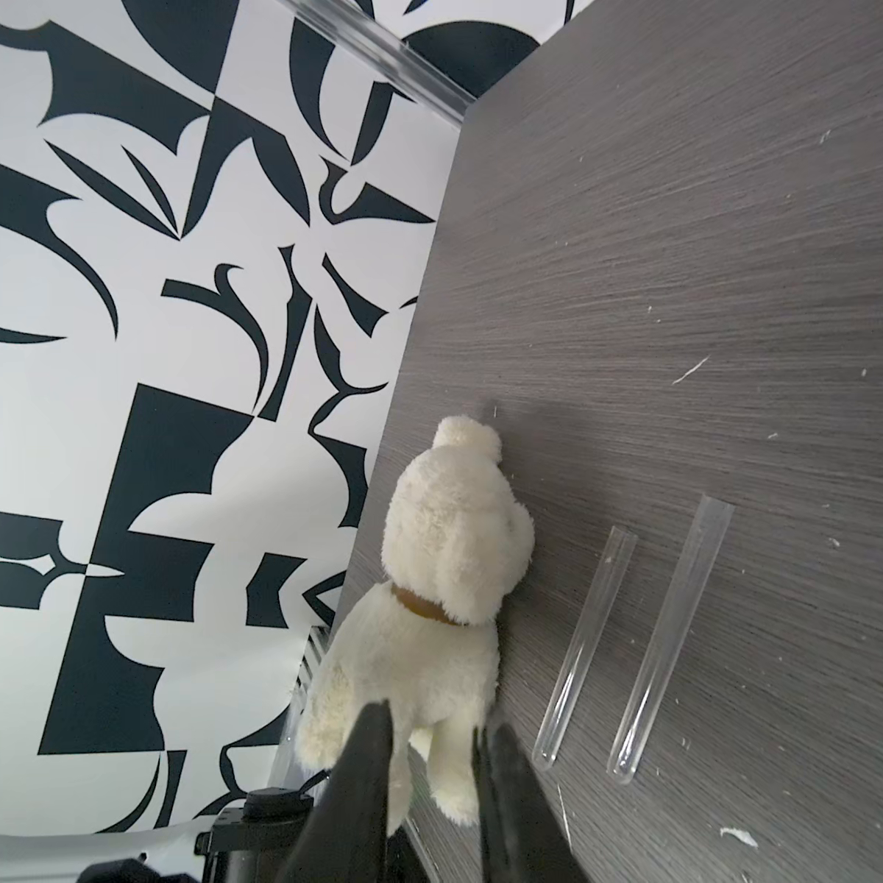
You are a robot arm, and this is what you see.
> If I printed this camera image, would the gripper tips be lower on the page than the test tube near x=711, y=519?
Yes.
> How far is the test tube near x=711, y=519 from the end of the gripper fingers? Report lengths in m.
0.217 metres.
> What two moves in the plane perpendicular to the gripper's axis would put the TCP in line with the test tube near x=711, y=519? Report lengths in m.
0.137 metres to the right / 0.062 metres down.
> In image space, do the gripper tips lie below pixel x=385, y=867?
No.
